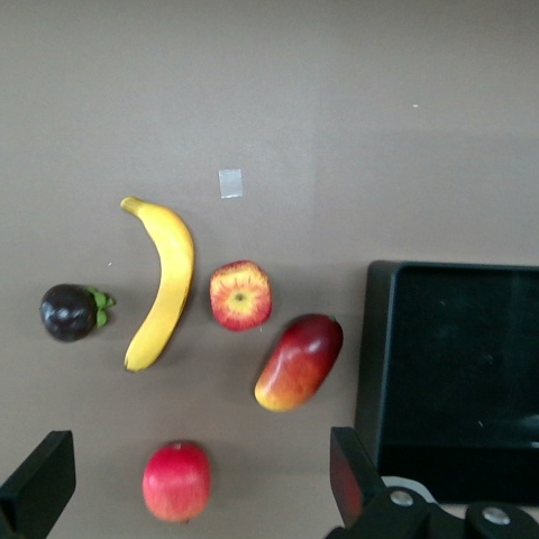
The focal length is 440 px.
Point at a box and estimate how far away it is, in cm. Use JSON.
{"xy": [472, 404], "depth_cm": 51.1}
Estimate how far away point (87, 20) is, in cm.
44.9
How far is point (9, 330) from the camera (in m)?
0.495
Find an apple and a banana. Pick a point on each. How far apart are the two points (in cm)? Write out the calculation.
Apple: pixel (177, 472), depth ≈ 46.3 cm
Banana: pixel (167, 230), depth ≈ 45.5 cm
Difference in the image plane ≈ 25.7 cm
Depth difference = 46.3 − 45.5 = 0.8 cm
Total distance = √(difference in the image plane² + depth difference²) = √(25.7² + 0.8²) = 25.7 cm
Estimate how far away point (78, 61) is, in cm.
45.5
